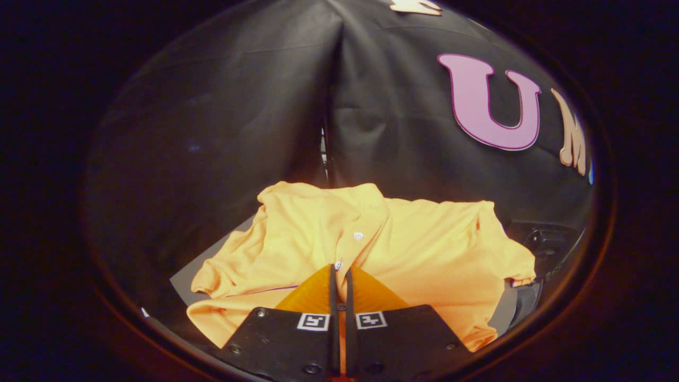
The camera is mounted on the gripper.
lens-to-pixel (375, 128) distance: 455 millimeters
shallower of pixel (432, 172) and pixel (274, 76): pixel (274, 76)
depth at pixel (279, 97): 264 millimeters
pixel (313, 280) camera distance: 113 millimeters
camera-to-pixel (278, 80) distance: 242 millimeters
